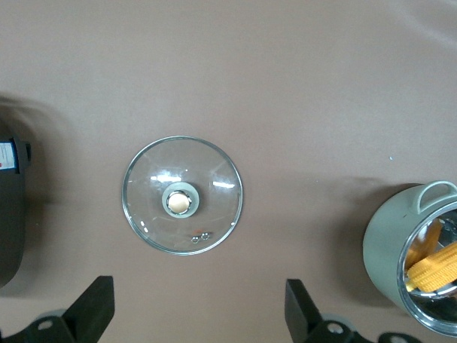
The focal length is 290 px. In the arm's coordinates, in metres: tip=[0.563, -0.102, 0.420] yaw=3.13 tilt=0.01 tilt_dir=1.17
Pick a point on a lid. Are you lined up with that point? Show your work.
Lid: pixel (183, 188)
Where the gripper would land: (214, 194)
Offset right in the picture ≈ -0.057 m
Offset up in the picture ≈ 0.017 m
Picture right, in the arm's axes = (cos(yaw), sin(yaw)) = (cos(3.13), sin(3.13)) = (-1.000, 0.012)
Picture up, in the arm's axes = (-sin(yaw), cos(yaw)) = (-0.012, -1.000)
Move = offset right * picture right + offset up * picture up = -0.057 * (-1.000, 0.012) + 0.017 * (-0.012, -1.000) = (0.057, -0.018) m
Goal = tip + move = (0.563, -0.102) + (0.057, -0.018) = (0.620, -0.120) m
Distance to move = sqrt(0.057^2 + (-0.018)^2) = 0.060 m
Lined up (within 0.02 m)? 0.060 >= 0.02, so no
